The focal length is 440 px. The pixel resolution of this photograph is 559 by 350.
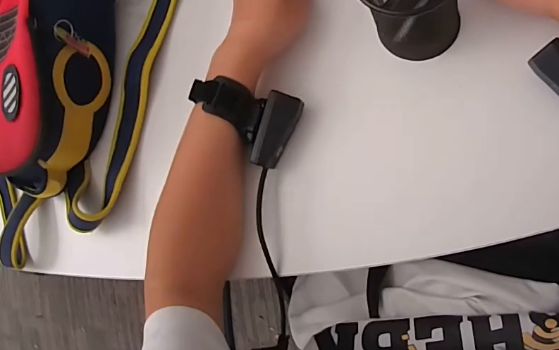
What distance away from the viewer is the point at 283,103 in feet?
1.251

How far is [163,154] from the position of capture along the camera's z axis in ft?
1.547

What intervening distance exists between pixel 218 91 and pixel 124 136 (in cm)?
17.6

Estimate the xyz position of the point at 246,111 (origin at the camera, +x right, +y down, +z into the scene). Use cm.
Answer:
(-2.9, -5.5, 37.9)

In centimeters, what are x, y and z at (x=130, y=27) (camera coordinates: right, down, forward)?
(-19.8, -17.3, 51.0)

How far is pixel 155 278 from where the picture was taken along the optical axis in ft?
1.168

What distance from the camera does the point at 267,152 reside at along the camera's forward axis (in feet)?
1.269

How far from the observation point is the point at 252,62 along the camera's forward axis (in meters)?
0.369

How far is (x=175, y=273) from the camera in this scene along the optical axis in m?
0.351

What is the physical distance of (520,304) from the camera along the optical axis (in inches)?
13.26

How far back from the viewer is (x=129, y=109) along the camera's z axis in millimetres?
482

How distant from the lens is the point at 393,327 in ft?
1.217

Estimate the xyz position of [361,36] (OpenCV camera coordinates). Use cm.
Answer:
(7.7, -13.2, 39.5)
